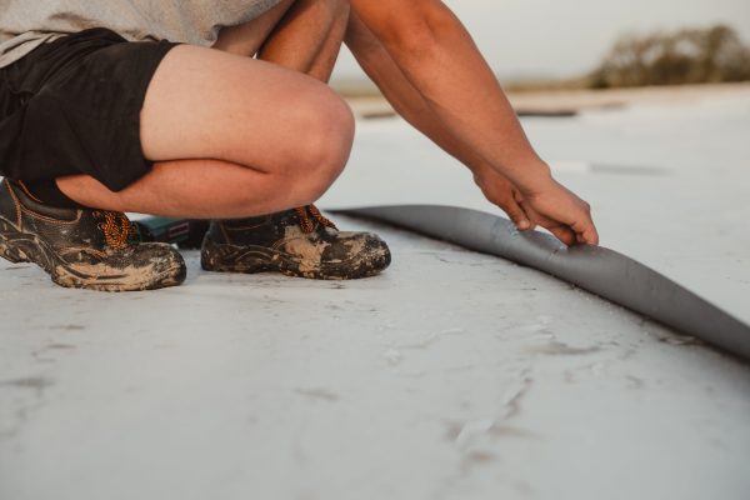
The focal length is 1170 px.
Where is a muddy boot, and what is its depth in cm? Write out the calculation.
Position in the image: (293, 248)
Endpoints: (205, 243), (388, 253)
Apparent size = √((388 - 205)² + (253 - 243)²) = 183 px
Actual size ≈ 27.9 cm
Depth = focal length × actual size / apparent size = 1170 × 27.9 / 183 = 178.4 cm
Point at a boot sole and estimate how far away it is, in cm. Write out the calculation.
Position in the image: (283, 264)
Endpoints: (200, 256), (383, 269)
Apparent size = √((383 - 200)² + (269 - 256)²) = 183 px
Actual size ≈ 28.1 cm
Depth = focal length × actual size / apparent size = 1170 × 28.1 / 183 = 179.7 cm
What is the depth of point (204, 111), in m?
1.537
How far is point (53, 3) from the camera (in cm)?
156.2
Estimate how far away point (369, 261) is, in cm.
175.7
